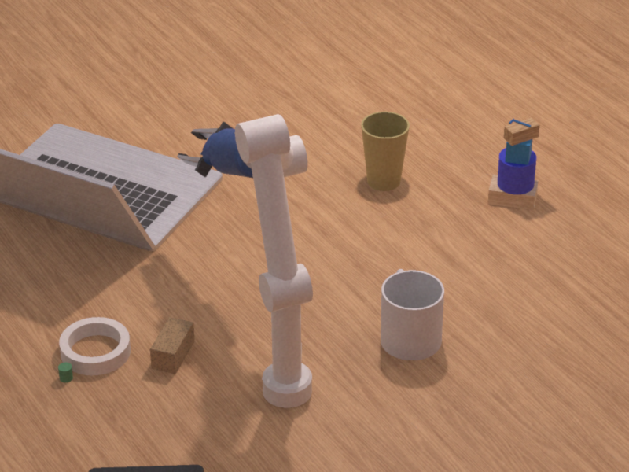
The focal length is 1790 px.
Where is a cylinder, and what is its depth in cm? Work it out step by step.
Pixel: (516, 175)
Edge pixels: (497, 170), (535, 173)
Size in the image = √((535 − 497)² + (173 − 170)²) = 38 px
True size ≈ 6.0 cm
Depth = focal length × true size / size in the image = 1790 × 6.0 / 38 = 282.6 cm
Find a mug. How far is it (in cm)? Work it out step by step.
Pixel: (411, 315)
Edge pixels: (411, 360), (413, 271)
Size in the image = √((413 − 411)² + (360 − 271)²) = 89 px
True size ≈ 13.0 cm
Depth = focal length × true size / size in the image = 1790 × 13.0 / 89 = 261.5 cm
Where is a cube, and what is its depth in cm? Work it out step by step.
Pixel: (519, 153)
Edge pixels: (505, 149), (530, 152)
Size in the image = √((530 − 505)² + (152 − 149)²) = 25 px
True size ≈ 4.0 cm
Depth = focal length × true size / size in the image = 1790 × 4.0 / 25 = 286.4 cm
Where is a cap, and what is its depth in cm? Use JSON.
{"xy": [65, 372], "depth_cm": 255.7}
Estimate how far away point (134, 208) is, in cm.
288.1
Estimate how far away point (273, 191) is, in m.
2.370
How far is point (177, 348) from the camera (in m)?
2.569
